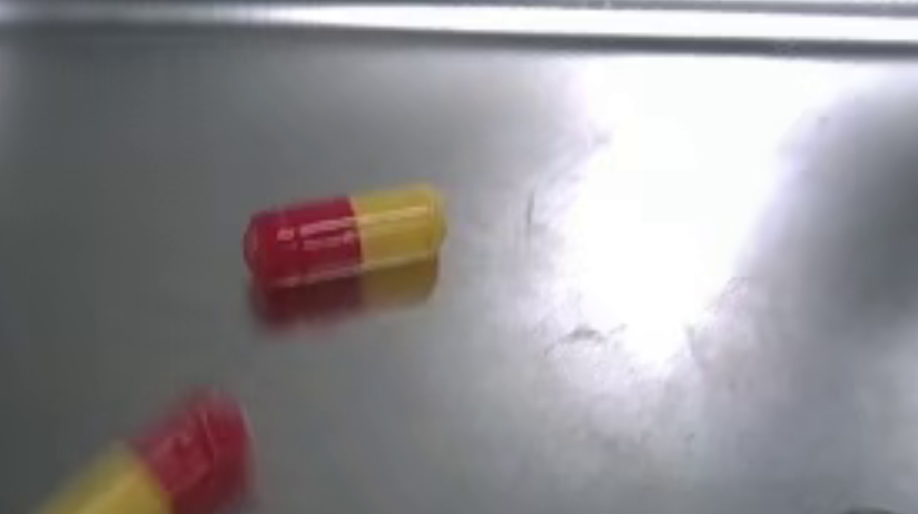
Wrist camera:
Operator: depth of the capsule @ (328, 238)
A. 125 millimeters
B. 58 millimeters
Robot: A. 125 millimeters
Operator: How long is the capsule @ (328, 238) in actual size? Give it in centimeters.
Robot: 2.0 centimeters
